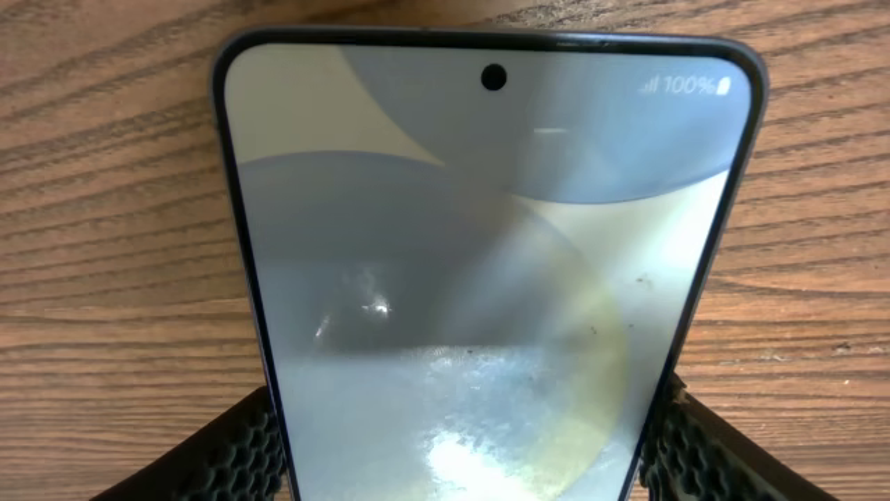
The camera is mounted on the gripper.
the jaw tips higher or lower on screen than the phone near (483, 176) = lower
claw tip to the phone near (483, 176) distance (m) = 0.054
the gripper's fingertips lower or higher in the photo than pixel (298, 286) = lower
